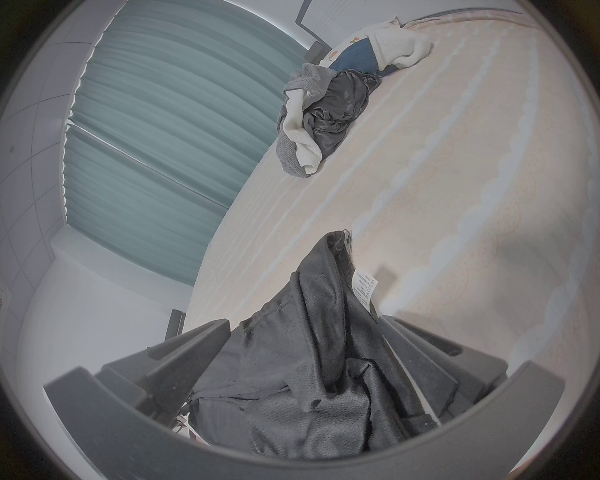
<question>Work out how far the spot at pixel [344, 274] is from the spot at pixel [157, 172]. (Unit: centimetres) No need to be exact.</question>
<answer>197 centimetres</answer>
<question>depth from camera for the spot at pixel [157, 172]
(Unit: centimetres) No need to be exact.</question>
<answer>124 centimetres</answer>
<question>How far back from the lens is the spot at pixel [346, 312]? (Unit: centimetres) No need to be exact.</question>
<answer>11 centimetres</answer>
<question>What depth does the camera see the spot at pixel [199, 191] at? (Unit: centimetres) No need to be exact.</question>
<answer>150 centimetres</answer>
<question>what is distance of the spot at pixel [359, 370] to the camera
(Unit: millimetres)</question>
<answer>83 millimetres</answer>
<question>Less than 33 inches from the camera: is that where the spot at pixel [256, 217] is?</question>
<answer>yes</answer>
